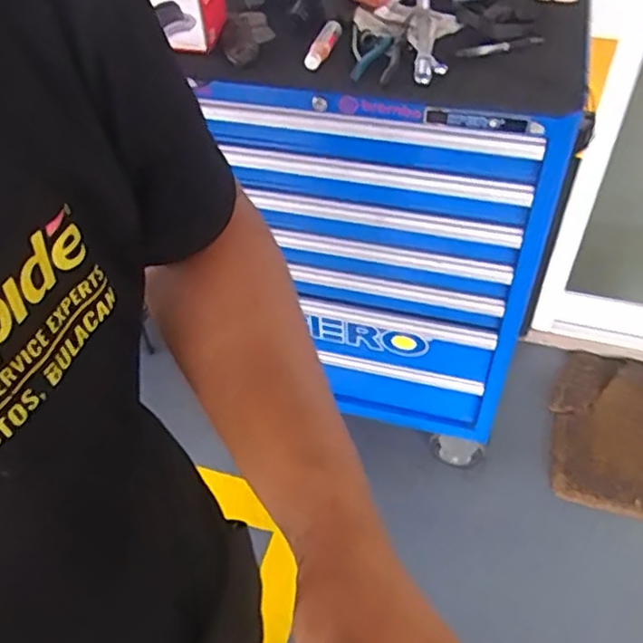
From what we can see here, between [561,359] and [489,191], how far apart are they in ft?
2.839

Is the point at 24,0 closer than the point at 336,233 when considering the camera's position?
Yes

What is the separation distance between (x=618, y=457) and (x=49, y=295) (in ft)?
4.856

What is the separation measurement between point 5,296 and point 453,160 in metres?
0.741

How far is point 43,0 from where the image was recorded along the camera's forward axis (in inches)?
8.14

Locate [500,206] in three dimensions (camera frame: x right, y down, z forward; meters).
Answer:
(0.254, -0.164, 0.898)

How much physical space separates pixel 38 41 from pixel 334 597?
23.5 centimetres

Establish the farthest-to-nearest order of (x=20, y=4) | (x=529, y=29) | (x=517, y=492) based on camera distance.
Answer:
(x=517, y=492)
(x=529, y=29)
(x=20, y=4)

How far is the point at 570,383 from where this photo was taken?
1.567 metres

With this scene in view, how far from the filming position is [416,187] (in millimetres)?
923

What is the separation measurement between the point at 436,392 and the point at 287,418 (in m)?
0.967

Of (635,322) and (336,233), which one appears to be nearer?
(336,233)

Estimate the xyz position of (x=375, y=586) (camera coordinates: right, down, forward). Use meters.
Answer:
(0.022, 0.111, 0.264)

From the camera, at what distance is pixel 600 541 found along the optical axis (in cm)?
136.7

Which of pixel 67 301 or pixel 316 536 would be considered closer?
pixel 67 301

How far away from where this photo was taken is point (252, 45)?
0.853 m

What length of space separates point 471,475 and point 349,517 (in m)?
1.289

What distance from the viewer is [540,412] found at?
5.019 ft

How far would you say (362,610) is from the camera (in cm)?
25.5

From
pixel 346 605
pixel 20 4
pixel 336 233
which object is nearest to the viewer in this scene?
pixel 20 4

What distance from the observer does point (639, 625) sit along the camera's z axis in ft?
4.174

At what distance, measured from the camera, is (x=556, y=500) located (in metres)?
1.431

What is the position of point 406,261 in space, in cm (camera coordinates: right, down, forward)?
(13.7, -9.8, 102.6)
